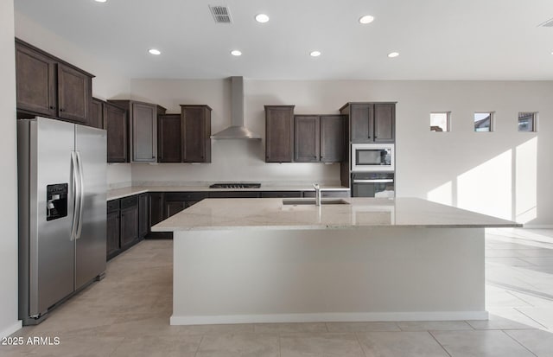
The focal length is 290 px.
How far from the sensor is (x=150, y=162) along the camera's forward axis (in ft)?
16.8

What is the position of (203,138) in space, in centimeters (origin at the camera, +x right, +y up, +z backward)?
(-135, 73, -530)

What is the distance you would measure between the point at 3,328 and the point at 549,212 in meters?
8.48

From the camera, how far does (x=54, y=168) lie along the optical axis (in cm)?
253

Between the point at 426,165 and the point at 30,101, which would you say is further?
the point at 426,165

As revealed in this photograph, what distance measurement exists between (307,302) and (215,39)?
3.46m

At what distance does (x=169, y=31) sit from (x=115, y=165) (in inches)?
104

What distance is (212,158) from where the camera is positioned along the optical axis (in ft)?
18.7

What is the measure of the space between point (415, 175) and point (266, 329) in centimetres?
473

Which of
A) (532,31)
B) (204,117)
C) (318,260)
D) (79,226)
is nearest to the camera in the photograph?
(318,260)

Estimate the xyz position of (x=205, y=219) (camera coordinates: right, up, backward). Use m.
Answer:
(-0.54, -0.31, -2.18)

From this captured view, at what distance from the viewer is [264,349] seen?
2.02 metres

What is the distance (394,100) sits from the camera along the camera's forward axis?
18.9ft

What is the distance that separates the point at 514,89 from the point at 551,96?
777 mm

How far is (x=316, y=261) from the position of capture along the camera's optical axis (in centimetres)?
239

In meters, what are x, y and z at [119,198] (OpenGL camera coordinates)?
(-2.25, -0.29, -4.12)

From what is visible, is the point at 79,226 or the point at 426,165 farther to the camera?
the point at 426,165

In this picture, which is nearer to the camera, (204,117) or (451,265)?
(451,265)

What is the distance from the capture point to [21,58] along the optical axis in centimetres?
250

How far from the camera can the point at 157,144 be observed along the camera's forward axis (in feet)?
17.3

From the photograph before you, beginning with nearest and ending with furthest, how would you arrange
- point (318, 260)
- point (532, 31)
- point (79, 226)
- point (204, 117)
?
point (318, 260) < point (79, 226) < point (532, 31) < point (204, 117)

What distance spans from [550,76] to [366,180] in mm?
4242

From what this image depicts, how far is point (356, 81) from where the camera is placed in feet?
18.7
